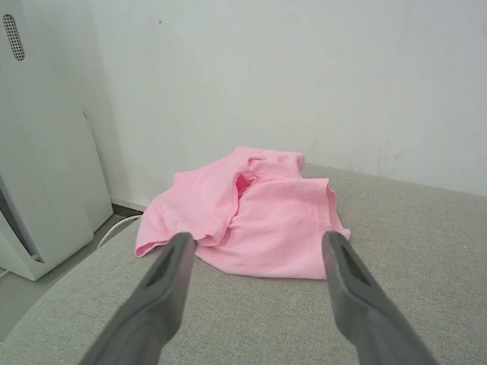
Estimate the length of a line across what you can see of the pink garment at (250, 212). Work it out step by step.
Real size ~ 23.0 cm
Opposite edges: (152, 202), (339, 221)
Size in pixels = sqrt((339 - 152)**2 + (221 - 202)**2) = 188 px
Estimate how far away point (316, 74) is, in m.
0.654
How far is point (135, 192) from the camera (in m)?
1.048
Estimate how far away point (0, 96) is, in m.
0.634
